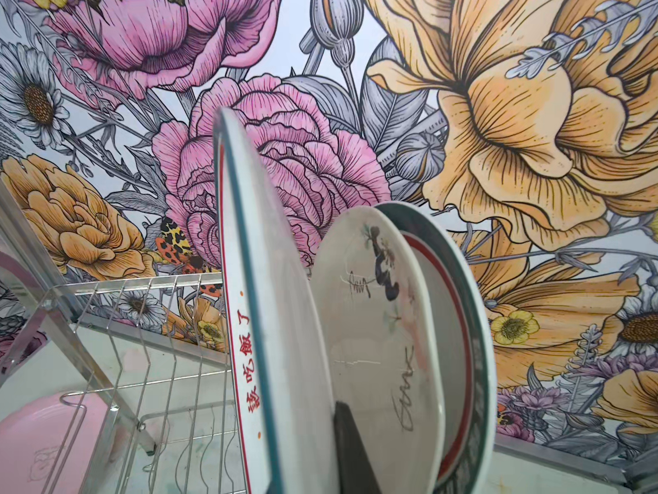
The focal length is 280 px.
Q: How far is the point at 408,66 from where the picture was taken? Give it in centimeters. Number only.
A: 26.8
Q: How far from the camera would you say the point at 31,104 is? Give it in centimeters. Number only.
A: 37.2
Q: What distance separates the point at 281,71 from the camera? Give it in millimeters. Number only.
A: 292
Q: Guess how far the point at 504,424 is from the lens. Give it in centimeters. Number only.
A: 51.7
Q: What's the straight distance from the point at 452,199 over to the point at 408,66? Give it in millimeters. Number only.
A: 137
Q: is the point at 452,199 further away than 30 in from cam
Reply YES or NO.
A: NO
